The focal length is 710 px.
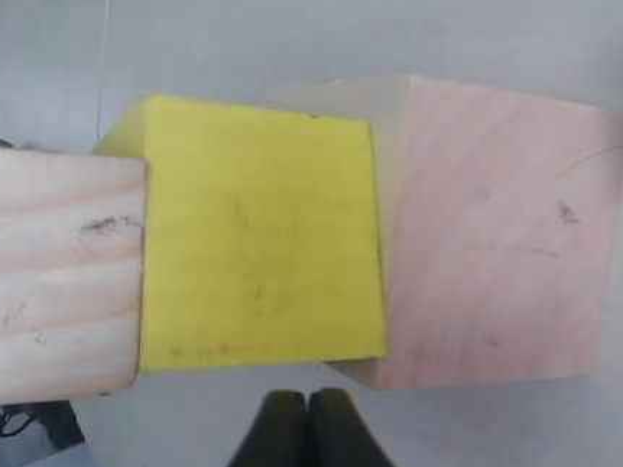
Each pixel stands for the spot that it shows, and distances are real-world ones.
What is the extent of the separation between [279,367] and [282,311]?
242 mm

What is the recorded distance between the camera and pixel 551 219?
7.86 inches

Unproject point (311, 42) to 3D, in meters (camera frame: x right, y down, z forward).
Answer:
(0.000, -0.102, 0.382)

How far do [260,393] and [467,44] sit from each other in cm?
23.9

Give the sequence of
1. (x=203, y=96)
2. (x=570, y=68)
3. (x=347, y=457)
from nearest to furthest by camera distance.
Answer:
(x=347, y=457), (x=570, y=68), (x=203, y=96)

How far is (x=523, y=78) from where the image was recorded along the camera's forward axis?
248mm

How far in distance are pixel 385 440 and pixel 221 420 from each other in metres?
0.188

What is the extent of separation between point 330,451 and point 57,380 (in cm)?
8.1

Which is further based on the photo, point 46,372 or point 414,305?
point 414,305

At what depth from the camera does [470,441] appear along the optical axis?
26.3 cm

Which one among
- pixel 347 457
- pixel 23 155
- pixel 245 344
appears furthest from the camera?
pixel 245 344

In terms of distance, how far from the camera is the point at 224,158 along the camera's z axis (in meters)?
0.159

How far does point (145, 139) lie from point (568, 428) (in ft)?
0.524

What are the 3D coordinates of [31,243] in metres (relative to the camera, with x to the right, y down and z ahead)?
(-0.057, 0.002, 0.144)

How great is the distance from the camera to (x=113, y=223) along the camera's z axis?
152mm

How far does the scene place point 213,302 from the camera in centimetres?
16.0

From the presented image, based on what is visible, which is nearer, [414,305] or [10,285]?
[10,285]

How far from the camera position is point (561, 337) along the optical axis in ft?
0.688

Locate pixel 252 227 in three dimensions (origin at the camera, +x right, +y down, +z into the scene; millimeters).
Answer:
(-14, -1, 163)

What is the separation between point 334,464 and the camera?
0.090m

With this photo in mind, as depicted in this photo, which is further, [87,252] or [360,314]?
[360,314]

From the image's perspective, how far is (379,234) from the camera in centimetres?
17.9

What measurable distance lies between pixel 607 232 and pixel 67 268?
0.152 meters
